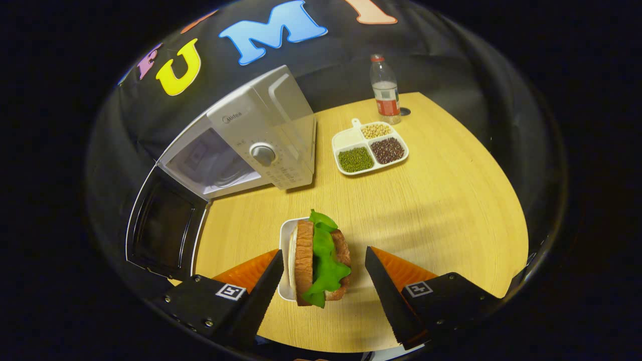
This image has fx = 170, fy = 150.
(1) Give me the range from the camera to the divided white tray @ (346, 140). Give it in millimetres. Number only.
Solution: 368
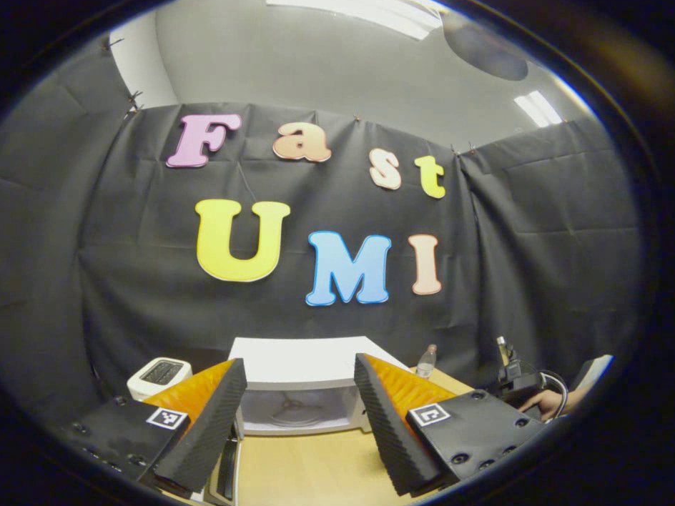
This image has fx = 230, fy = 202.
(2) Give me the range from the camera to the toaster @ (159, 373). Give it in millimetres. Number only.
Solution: 386
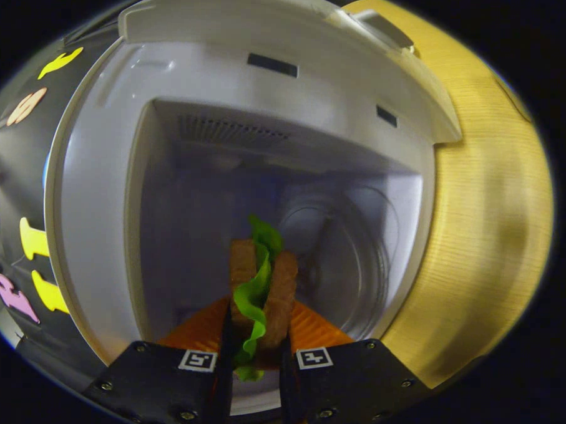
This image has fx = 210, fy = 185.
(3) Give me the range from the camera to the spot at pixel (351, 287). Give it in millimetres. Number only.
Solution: 184
